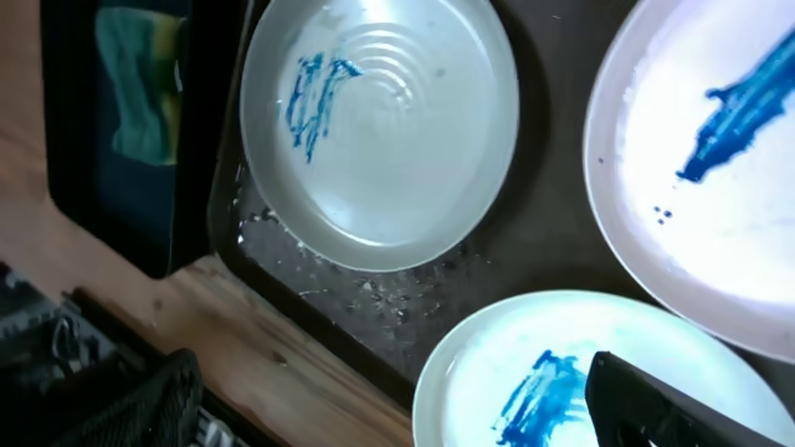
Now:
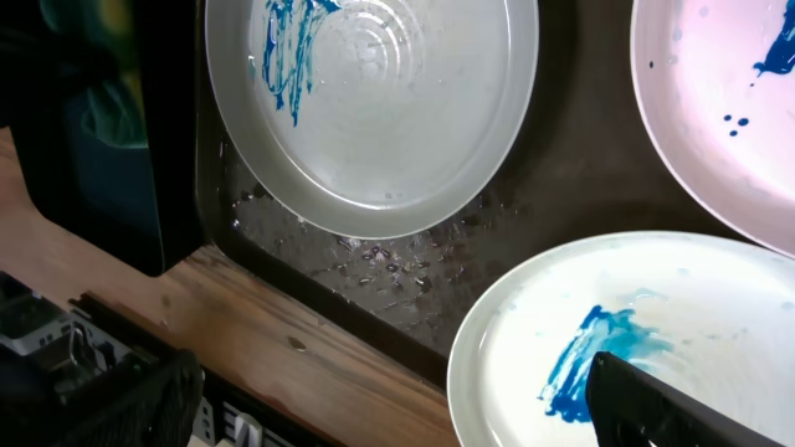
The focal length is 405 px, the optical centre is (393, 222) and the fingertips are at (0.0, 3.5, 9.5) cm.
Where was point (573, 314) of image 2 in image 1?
[527, 356]
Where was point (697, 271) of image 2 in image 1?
[630, 329]
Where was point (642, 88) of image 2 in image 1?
[592, 177]
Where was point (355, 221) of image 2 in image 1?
[349, 252]
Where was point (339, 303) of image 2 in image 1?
[325, 324]
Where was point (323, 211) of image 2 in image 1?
[322, 240]
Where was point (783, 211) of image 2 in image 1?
[697, 289]
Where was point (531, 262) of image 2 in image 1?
[496, 306]
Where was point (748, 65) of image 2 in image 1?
[671, 171]
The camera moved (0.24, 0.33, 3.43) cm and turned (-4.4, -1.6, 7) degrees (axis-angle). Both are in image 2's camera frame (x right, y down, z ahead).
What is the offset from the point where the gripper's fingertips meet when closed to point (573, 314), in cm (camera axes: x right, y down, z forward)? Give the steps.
In image 1: (527, 356)
Lens distortion: small
Without the rotation = (527, 356) rotated by (4.4, 1.6, -7) degrees = (550, 306)
Parallax in x = 550 - 573 = -23 px
Pixels from centre = 550 - 393 = 157 px
Depth = (focal length · move right - pixels from centre · move ahead) / parallax = (405 · 0.24 - 157 · 3.43) / (-23) = (97.2 - 538.51) / (-23) = -441.31 / (-23) = 19.2 cm
Right of the camera = (x - centre x) · depth / focal length = (573 - 393) · 19.2 / 405 = 8.5 cm
Down from the camera = (y - centre y) · depth / focal length = (314 - 222) · 19.2 / 405 = 4.4 cm
From the fingertips = (right, down, depth) - fingertips = (8.5, 4.4, 19.2) - (0.0, 3.5, 9.5) = (8.5, 0.9, 9.7) cm
Would the fingertips close on that exact spot? no
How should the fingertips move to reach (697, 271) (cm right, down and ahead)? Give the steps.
In image 1: (630, 329)
Lens distortion: small
Without the rotation = (630, 329) rotated by (4.4, 1.6, -7) degrees = (651, 268)
Parallax in x = 651 - 697 = -46 px
Pixels from centre = 651 - 393 = 258 px
Depth = (focal length · move right - pixels from centre · move ahead) / parallax = (405 · 0.24 - 258 · 3.43) / (-46) = (97.2 - 884.94) / (-46) = -787.74 / (-46) = 17.1 cm
Right of the camera ≈ 13.0 cm
Down from the camera ≈ 2.1 cm
From the fingertips = (right, down, depth) - fingertips = (13.0, 2.1, 17.1) - (0.0, 3.5, 9.5) = (13.0, -1.4, 7.6) cm
Would the fingertips close on that exact spot? no
